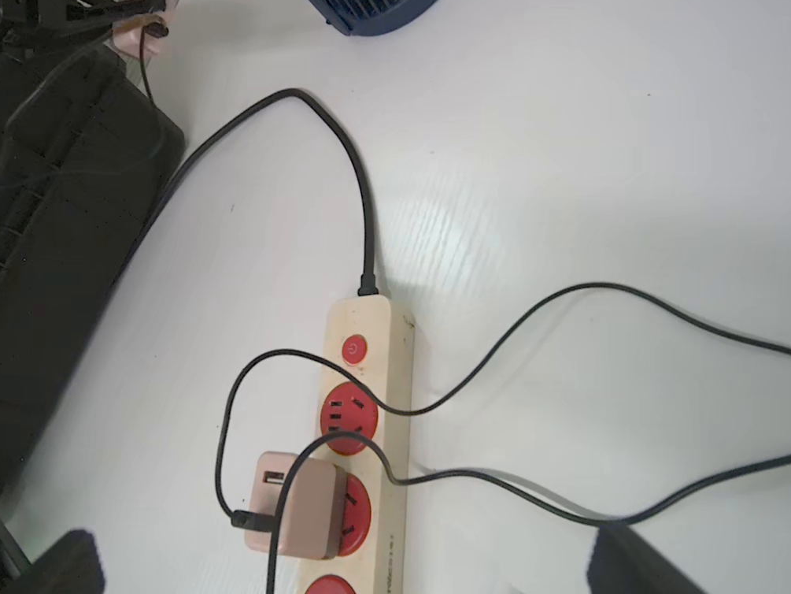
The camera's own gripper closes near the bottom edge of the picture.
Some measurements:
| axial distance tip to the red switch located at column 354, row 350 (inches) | 8 |
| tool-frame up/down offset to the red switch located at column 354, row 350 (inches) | down 4 |
